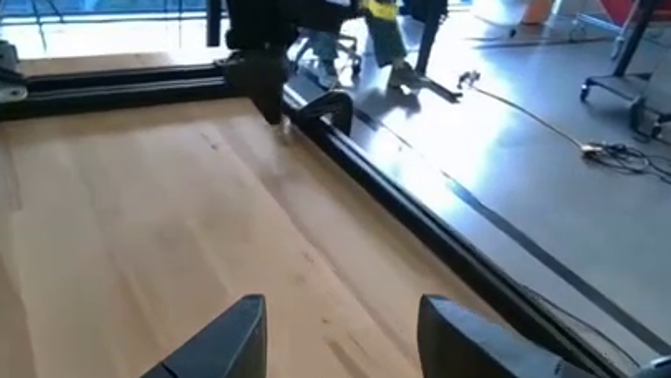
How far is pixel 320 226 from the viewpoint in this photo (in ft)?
1.574

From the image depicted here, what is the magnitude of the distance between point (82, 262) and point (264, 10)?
0.874ft

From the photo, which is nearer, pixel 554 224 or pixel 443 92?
pixel 554 224

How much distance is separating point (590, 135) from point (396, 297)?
2.942 m

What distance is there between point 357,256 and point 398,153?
2.131 metres

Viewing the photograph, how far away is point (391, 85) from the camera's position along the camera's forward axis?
331.0 cm

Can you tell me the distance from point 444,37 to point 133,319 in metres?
4.149

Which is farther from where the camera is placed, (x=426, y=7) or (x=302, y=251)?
(x=426, y=7)

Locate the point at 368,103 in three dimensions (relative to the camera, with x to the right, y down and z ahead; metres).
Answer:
(0.177, -0.467, 3.027)

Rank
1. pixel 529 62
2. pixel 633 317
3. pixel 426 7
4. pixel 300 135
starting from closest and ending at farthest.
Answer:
1. pixel 300 135
2. pixel 633 317
3. pixel 426 7
4. pixel 529 62

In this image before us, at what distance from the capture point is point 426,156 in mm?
2579

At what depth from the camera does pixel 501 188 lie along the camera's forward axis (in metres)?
2.413

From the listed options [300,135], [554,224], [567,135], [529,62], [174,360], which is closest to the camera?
[174,360]

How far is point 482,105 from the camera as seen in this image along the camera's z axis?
3.237 metres

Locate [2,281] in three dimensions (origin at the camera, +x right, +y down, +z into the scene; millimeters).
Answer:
(-237, 65, 363)

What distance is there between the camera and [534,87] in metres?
3.546

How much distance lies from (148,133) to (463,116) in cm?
265.6

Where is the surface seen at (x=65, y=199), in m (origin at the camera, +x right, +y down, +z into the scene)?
(-0.236, 0.009, 0.455)

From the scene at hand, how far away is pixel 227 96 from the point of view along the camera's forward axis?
69.4 centimetres

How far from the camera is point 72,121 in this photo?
1.894 feet

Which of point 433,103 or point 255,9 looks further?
point 433,103

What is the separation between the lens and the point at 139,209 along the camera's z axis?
46.0cm

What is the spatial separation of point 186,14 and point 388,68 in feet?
4.272
